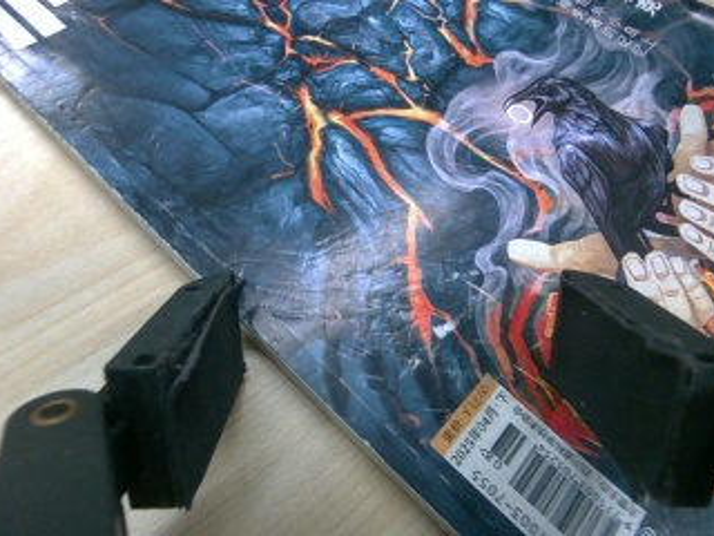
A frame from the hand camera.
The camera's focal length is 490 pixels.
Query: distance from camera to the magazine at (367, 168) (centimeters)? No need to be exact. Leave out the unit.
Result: 11
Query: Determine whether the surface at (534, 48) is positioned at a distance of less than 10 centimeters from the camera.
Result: no
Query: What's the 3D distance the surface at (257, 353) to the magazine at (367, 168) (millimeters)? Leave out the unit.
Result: 50
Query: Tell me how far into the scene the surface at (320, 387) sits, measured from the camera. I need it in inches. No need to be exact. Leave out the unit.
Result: 4
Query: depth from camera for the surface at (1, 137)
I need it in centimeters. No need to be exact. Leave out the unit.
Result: 13
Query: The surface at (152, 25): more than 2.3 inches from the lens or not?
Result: yes
